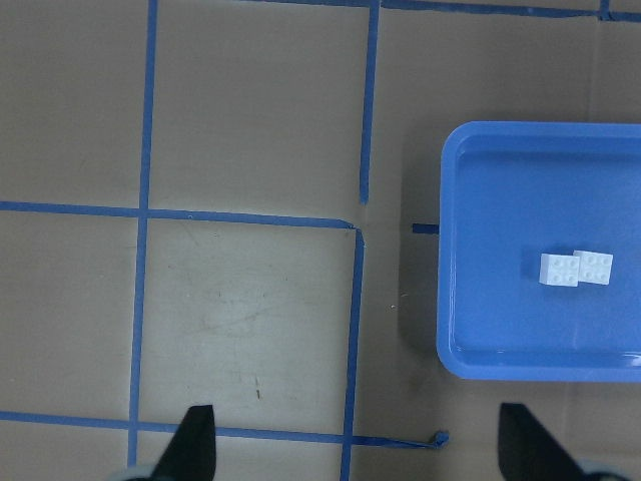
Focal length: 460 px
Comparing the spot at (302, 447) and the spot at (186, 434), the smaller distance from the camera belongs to the spot at (186, 434).
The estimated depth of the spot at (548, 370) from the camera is 48.6 cm.
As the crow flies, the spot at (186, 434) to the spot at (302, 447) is 43.7 cm.
